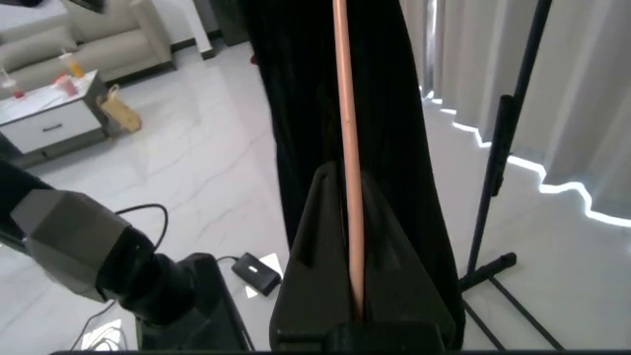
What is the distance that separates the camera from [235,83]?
2605 mm

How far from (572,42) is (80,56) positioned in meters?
3.480

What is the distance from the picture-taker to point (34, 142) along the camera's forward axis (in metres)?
2.230

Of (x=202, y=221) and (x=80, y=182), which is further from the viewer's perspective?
(x=80, y=182)

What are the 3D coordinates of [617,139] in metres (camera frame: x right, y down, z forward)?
(1.052, -0.132, 1.078)

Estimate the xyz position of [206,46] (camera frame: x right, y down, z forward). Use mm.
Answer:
(-1092, -1339, 3230)

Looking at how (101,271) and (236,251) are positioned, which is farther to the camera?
(236,251)

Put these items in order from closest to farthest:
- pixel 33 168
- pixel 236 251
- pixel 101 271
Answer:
pixel 101 271
pixel 236 251
pixel 33 168

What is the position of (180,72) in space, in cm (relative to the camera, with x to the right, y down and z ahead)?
(-128.4, -102.1, 306.3)

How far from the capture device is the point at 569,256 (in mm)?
1071

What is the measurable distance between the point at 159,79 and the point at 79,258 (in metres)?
3.170

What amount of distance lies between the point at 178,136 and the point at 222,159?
0.526 meters

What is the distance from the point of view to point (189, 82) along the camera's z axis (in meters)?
2.833

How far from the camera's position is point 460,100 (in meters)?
1.642

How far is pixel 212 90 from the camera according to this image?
2.607m

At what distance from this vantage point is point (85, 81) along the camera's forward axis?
2.358 meters

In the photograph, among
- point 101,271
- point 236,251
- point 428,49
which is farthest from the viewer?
point 428,49

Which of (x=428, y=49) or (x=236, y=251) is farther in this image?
(x=428, y=49)

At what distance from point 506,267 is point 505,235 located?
0.471 feet

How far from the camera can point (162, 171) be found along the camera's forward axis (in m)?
1.943

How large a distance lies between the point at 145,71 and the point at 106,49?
419 millimetres

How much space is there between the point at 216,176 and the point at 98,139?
1258 millimetres

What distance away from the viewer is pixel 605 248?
3.488 ft
